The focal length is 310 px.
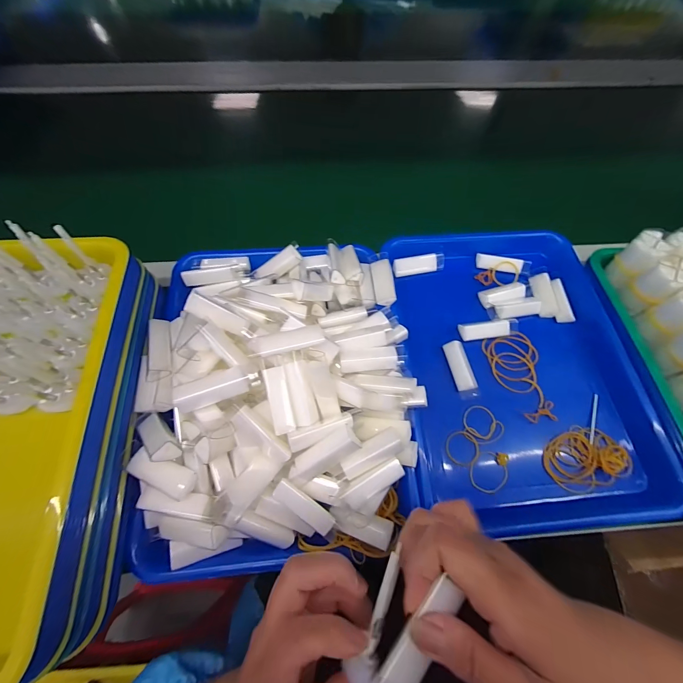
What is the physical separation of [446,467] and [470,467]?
24 millimetres

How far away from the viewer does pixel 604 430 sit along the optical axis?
1.099 ft

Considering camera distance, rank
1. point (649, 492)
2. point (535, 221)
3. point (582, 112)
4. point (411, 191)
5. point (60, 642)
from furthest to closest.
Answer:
point (411, 191)
point (535, 221)
point (582, 112)
point (649, 492)
point (60, 642)

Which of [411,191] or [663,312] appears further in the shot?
[411,191]

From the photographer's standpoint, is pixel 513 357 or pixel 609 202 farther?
pixel 609 202

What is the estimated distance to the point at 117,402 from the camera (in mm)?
266

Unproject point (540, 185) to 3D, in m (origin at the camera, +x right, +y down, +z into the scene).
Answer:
(0.378, -0.296, 0.595)

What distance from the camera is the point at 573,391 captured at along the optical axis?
355mm

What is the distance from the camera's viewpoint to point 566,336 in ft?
1.243

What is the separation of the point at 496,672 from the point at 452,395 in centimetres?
22.7

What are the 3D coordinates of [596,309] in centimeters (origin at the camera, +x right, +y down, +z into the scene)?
(30.1, -3.8, 37.0)

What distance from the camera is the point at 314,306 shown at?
33.3 centimetres

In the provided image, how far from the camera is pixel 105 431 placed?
249 mm

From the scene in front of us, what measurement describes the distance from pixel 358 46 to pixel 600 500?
1705mm

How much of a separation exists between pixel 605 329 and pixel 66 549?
528 millimetres

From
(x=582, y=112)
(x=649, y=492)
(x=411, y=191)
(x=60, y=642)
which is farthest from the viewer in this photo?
(x=411, y=191)

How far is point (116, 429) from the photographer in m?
0.260

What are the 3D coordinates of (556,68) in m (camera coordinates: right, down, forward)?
(0.473, -0.600, 0.688)

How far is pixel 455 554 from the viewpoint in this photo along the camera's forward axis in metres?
0.156

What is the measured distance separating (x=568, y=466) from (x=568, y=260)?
250 millimetres

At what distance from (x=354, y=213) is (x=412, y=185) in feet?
0.479

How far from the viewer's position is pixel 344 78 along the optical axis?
1.436m

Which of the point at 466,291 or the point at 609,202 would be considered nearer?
the point at 466,291
